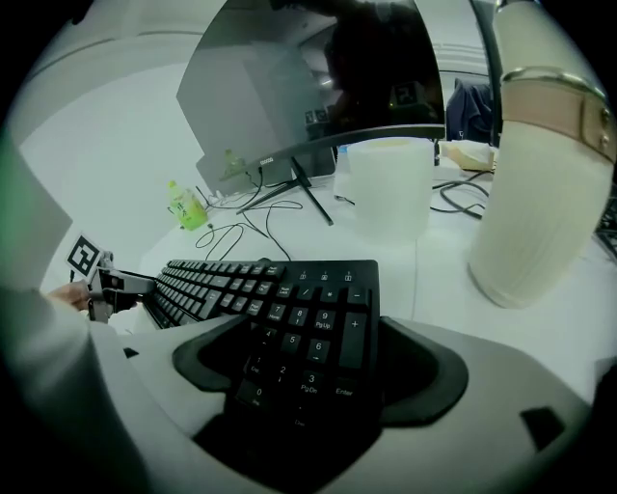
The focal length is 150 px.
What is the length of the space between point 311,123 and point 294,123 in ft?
0.108

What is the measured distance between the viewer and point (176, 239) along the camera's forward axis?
1.616 feet

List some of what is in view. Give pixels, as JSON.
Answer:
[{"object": "keyboard", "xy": [289, 318]}]

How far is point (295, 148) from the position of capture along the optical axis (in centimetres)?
22.5

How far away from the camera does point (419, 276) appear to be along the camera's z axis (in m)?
0.124

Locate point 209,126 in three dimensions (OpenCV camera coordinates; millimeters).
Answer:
(-268, -317, 277)

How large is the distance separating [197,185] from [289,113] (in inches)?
36.90

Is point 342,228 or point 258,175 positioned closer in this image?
point 342,228

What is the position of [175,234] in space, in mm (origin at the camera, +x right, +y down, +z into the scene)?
(-657, -51, 563)

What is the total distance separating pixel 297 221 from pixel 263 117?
205 millimetres

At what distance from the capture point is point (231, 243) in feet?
0.982

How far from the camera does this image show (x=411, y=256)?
0.144 meters

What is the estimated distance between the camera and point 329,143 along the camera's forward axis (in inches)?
7.34

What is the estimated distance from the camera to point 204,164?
0.605m

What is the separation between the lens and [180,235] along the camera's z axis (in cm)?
51.3

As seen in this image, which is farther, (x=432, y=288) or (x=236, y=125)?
(x=236, y=125)

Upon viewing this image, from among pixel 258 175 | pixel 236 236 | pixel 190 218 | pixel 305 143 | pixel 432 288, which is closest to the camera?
pixel 432 288

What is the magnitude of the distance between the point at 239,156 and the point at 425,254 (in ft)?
1.392
